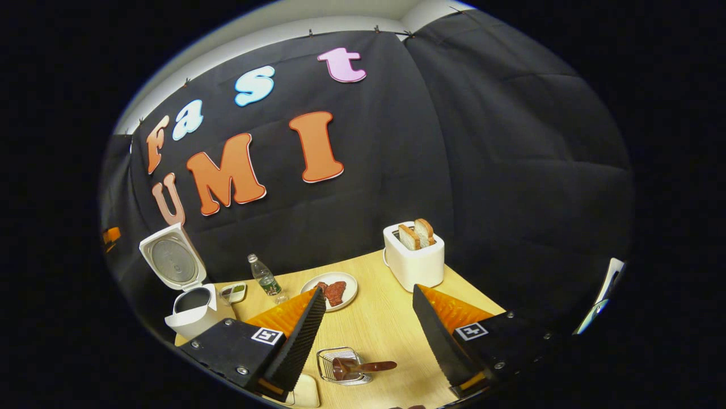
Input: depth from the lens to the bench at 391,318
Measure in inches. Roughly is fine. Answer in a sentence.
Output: I'd say 15 inches.
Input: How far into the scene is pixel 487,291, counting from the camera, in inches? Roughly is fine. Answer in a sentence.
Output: Pixel 487,291 sits about 26 inches away.
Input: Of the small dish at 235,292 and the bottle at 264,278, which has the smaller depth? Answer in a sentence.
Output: The bottle is closest.
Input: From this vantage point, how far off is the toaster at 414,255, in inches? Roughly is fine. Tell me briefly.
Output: 15 inches or so.
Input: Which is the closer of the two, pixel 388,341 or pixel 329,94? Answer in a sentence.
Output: It looks like pixel 388,341 is nearer.
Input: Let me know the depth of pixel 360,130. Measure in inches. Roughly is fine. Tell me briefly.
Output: 26 inches or so.
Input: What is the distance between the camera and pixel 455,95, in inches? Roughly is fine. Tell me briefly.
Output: About 22 inches from the camera.
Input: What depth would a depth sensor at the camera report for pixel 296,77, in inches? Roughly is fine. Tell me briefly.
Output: Estimated at 21 inches.
